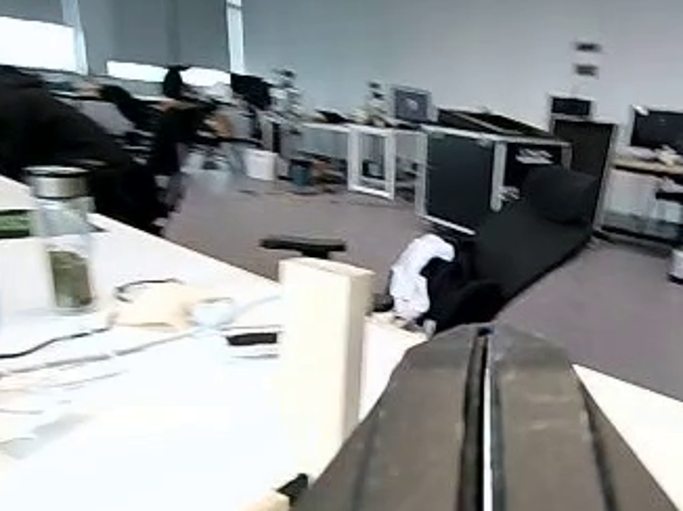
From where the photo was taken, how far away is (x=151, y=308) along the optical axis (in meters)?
0.82

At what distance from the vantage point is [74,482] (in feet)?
1.60

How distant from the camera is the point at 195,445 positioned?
0.54 meters

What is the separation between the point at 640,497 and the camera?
0.186ft

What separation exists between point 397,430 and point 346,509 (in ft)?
0.03

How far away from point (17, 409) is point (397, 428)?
59.8cm

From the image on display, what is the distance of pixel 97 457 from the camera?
519 mm

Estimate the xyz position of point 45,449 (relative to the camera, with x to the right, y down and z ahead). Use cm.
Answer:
(-21.9, 14.9, 53.2)

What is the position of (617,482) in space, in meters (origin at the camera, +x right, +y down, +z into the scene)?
(0.027, 0.023, 0.058)

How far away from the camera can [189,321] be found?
0.80 meters

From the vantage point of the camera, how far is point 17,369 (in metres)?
0.66

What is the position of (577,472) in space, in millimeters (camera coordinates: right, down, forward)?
(23, 22, 59)

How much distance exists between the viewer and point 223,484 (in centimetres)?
48.3

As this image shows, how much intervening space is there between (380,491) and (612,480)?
0.02m

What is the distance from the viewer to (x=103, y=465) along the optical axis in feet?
1.67
